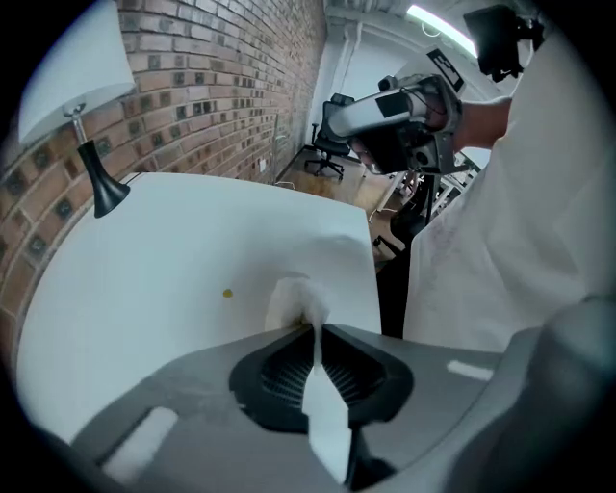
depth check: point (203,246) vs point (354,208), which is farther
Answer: point (354,208)
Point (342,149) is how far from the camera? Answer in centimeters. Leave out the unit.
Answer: 173.9
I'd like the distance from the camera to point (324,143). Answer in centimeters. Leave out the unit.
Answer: 175.1
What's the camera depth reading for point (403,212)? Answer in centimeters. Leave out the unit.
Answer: 86.0
